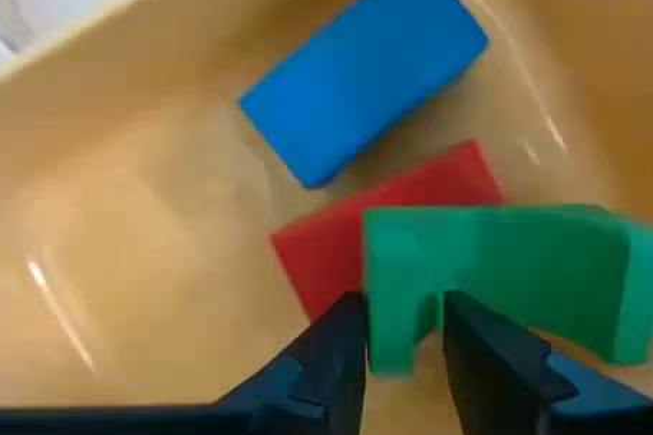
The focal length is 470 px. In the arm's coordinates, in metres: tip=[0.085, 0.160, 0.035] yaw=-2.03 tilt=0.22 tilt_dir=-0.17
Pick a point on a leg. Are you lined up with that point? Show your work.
Leg: pixel (399, 336)
Going straight down, the gripper lands at: (409, 308)
Gap right in the picture ≈ -0.002 m
Gap up in the picture ≈ -0.004 m
Picture right, in the arm's axes = (cos(yaw), sin(yaw)) = (cos(-2.03), sin(-2.03)) = (-0.443, -0.896)
Picture up, in the arm's axes = (-sin(yaw), cos(yaw)) = (0.896, -0.443)
Move = gap right × picture right + gap up × picture up = -0.002 × (-0.443, -0.896) + (-0.004) × (0.896, -0.443) = (-0.003, 0.004) m
Goal = tip + move = (0.085, 0.160) + (-0.003, 0.004) = (0.082, 0.164) m
Length of the move = √((-0.003)² + 0.004²) = 0.005 m
Lined up (within 0.02 m)? 0.005 < 0.02, so yes
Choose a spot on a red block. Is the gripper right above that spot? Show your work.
Red block: pixel (325, 249)
Going straight down, the gripper lands at: (409, 308)
Gap right in the picture ≈ -0.022 m
Gap up in the picture ≈ 0.010 m
Picture right, in the arm's axes = (cos(yaw), sin(yaw)) = (cos(-2.03), sin(-2.03)) = (-0.443, -0.896)
Picture up, in the arm's axes = (-sin(yaw), cos(yaw)) = (0.896, -0.443)
Move = gap right × picture right + gap up × picture up = -0.022 × (-0.443, -0.896) + 0.010 × (0.896, -0.443) = (0.019, 0.015) m
Goal = tip + move = (0.085, 0.160) + (0.019, 0.015) = (0.104, 0.175) m
Length of the move = √(0.019² + 0.015²) = 0.024 m
Lined up (within 0.02 m)? 0.024 ≥ 0.02, so no
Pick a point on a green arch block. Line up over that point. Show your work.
Green arch block: pixel (530, 277)
Going straight down, the gripper lands at: (409, 308)
Gap right in the picture ≈ 0.029 m
Gap up in the picture ≈ 0.007 m
Picture right, in the arm's axes = (cos(yaw), sin(yaw)) = (cos(-2.03), sin(-2.03)) = (-0.443, -0.896)
Picture up, in the arm's axes = (-sin(yaw), cos(yaw)) = (0.896, -0.443)
Move = gap right × picture right + gap up × picture up = 0.029 × (-0.443, -0.896) + 0.007 × (0.896, -0.443) = (-0.007, -0.029) m
Goal = tip + move = (0.085, 0.160) + (-0.007, -0.029) = (0.078, 0.131) m
Length of the move = √((-0.007)² + (-0.029)²) = 0.030 m
Already lined up (within 0.02 m)? 0.030 ≥ 0.02, so no
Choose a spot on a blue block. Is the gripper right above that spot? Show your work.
Blue block: pixel (362, 73)
Going straight down, the gripper lands at: (409, 308)
Gap right in the picture ≈ -0.011 m
Gap up in the picture ≈ 0.055 m
Picture right, in the arm's axes = (cos(yaw), sin(yaw)) = (cos(-2.03), sin(-2.03)) = (-0.443, -0.896)
Picture up, in the arm's axes = (-sin(yaw), cos(yaw)) = (0.896, -0.443)
Move = gap right × picture right + gap up × picture up = -0.011 × (-0.443, -0.896) + 0.055 × (0.896, -0.443) = (0.054, -0.015) m
Goal = tip + move = (0.085, 0.160) + (0.054, -0.015) = (0.139, 0.145) m
Length of the move = √(0.054² + (-0.015)²) = 0.056 m
Lined up (within 0.02 m)? 0.056 ≥ 0.02, so no
